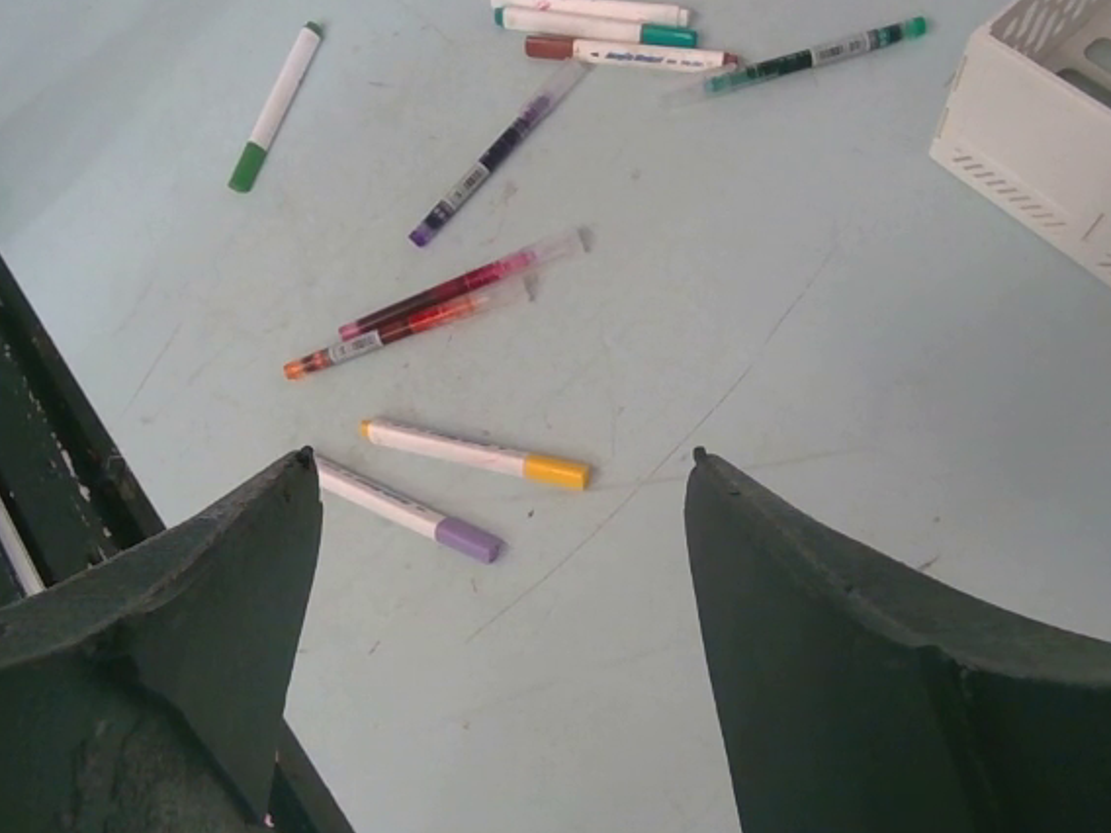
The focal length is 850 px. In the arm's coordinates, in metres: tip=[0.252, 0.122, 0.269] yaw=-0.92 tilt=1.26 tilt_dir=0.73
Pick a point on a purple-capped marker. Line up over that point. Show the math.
Purple-capped marker: at (349, 485)
Going straight down, the gripper lands at: (647, 604)
Offset right in the image ≈ -0.148 m
Offset up in the image ≈ 0.062 m
Image right, in the arm's axes = (cos(yaw), sin(yaw)) = (cos(-0.92), sin(-0.92)) = (0.606, -0.796)
Image up, in the arm's axes = (-sin(yaw), cos(yaw)) = (0.796, 0.606)
Move = offset right · image right + offset up · image up = -0.148 · (0.606, -0.796) + 0.062 · (0.796, 0.606) = (-0.040, 0.155) m
Goal = tip + move = (0.252, 0.122) + (-0.040, 0.155) = (0.212, 0.277) m
Distance to move = √((-0.040)² + 0.155²) = 0.160 m
Lined up before moving (within 0.02 m)? 0.160 ≥ 0.02, so no
